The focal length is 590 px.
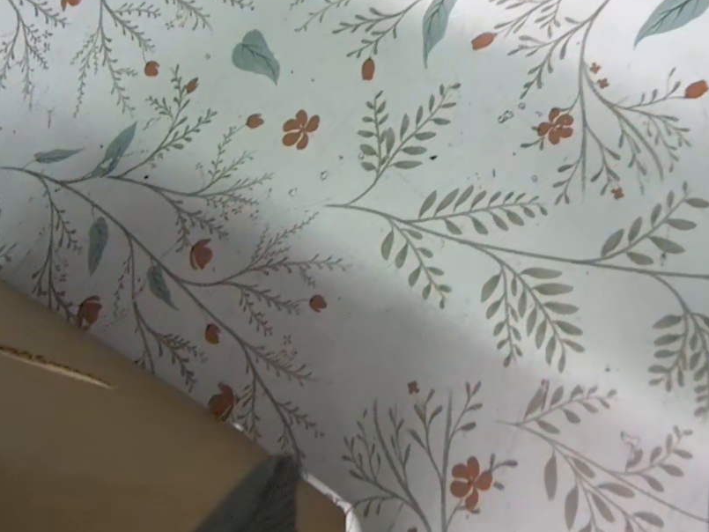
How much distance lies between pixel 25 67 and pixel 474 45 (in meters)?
0.242

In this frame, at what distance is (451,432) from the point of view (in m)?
0.202

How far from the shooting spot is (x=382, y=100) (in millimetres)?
239

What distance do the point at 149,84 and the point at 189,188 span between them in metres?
0.061

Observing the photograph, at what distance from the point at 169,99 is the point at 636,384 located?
0.230m

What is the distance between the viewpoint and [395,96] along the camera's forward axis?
0.237m

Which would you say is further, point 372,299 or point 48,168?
point 48,168

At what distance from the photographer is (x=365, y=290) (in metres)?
0.226

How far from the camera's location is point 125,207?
288 millimetres

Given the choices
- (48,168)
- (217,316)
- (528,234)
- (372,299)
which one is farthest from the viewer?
(48,168)

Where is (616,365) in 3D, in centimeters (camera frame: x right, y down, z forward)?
(8.1, 3.0, 17.9)

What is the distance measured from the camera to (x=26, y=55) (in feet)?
1.130

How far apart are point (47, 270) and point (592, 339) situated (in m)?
0.234

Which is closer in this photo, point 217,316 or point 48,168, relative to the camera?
point 217,316

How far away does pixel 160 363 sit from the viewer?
0.261 metres

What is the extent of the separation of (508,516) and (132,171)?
20.7 cm

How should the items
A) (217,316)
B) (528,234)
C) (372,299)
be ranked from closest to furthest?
1. (528,234)
2. (372,299)
3. (217,316)

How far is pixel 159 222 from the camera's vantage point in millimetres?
278

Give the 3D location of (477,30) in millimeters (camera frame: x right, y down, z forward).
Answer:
(48, -88, 225)

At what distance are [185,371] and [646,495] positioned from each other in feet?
0.556

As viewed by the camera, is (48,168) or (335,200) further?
(48,168)

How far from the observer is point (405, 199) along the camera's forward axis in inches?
8.88

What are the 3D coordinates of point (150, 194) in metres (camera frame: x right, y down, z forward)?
(-0.083, -0.032, 0.284)
